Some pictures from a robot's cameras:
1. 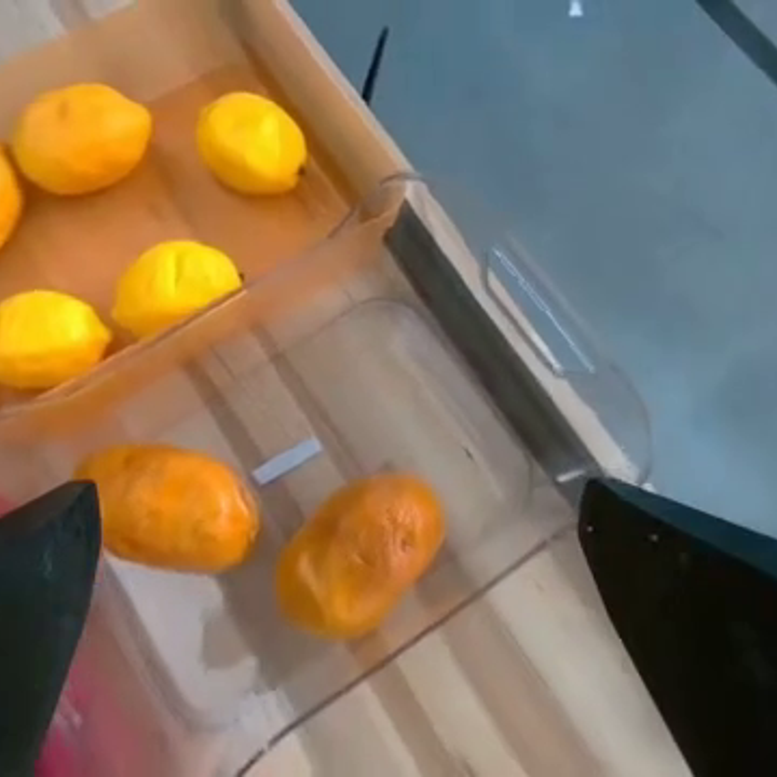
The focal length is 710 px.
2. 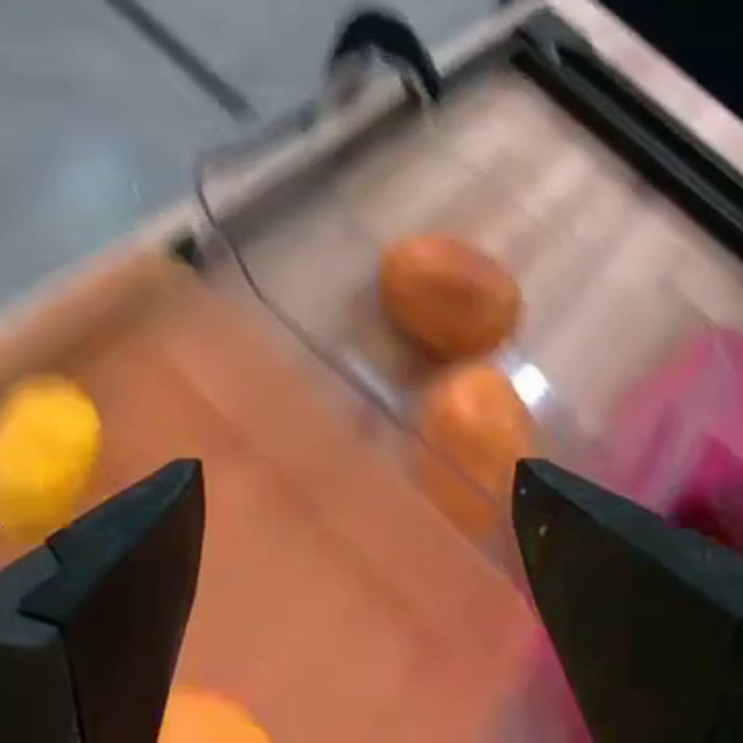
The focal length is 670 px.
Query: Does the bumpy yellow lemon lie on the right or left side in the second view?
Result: left
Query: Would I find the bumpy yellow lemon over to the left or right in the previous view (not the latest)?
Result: left
